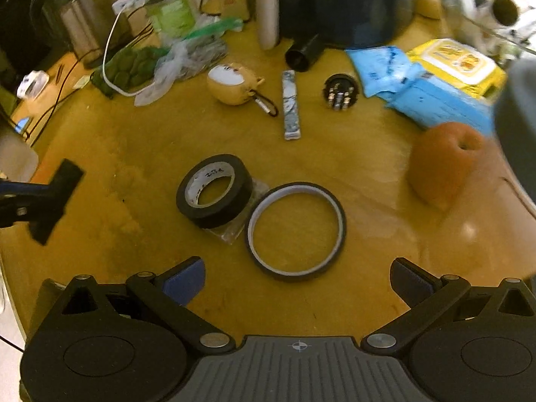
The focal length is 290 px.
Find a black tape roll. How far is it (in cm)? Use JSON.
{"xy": [208, 216], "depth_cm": 22.7}
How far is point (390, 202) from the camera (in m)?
0.25
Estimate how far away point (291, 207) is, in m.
0.26
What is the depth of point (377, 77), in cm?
31.5
